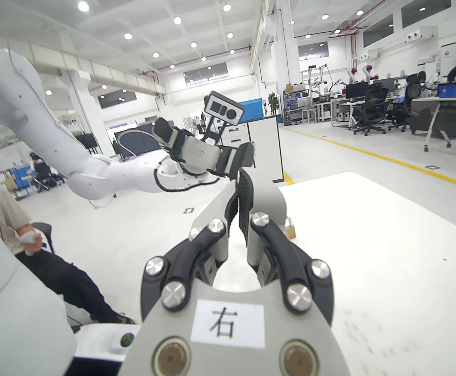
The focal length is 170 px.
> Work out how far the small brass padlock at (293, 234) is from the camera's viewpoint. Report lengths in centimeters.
39.5 centimeters
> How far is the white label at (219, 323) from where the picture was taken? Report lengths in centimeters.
5.2 centimeters
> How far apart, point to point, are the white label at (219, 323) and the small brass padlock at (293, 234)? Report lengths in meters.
0.382 meters
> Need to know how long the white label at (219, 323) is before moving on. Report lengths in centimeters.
2.2 centimeters
